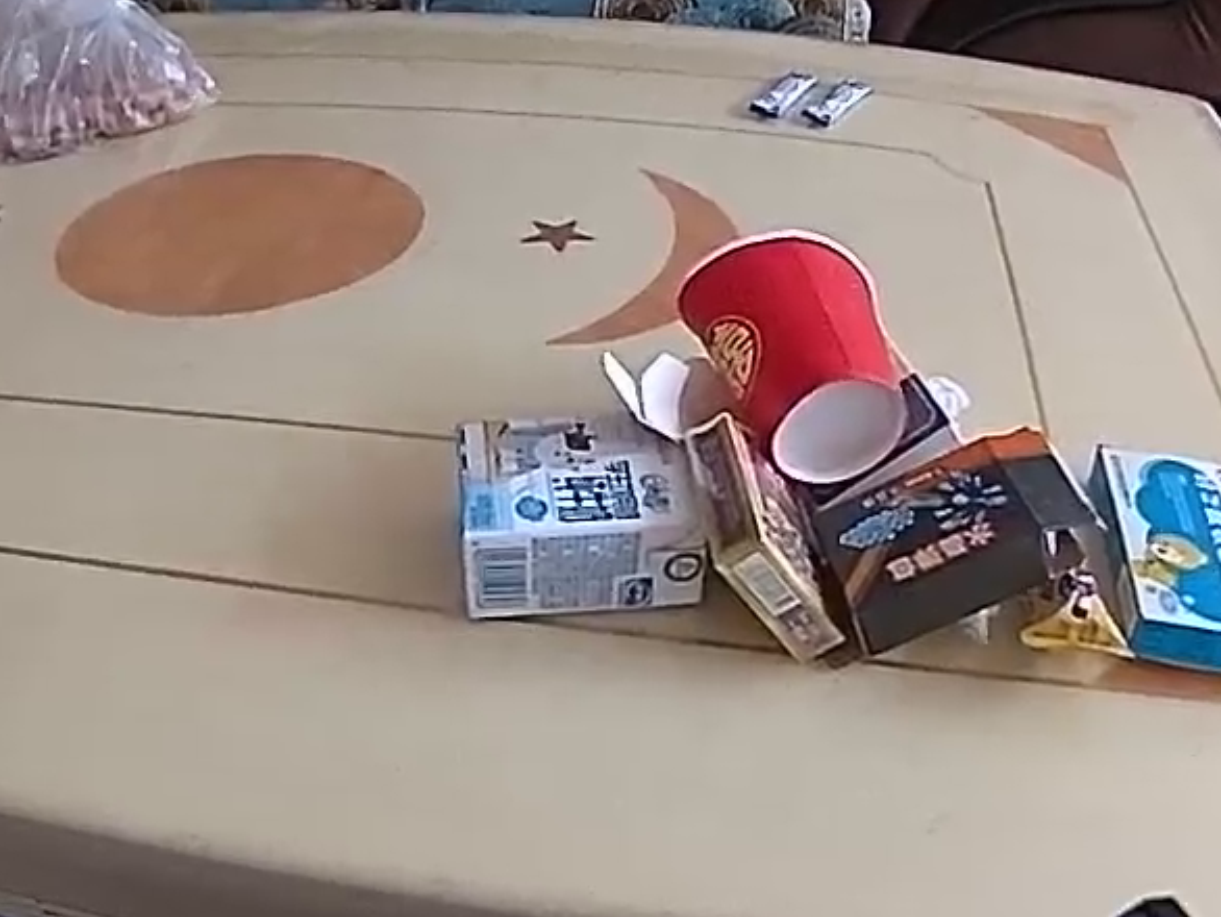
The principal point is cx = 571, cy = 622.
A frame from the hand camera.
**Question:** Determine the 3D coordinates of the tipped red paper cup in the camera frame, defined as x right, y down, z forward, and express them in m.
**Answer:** (0.074, -0.081, 0.453)

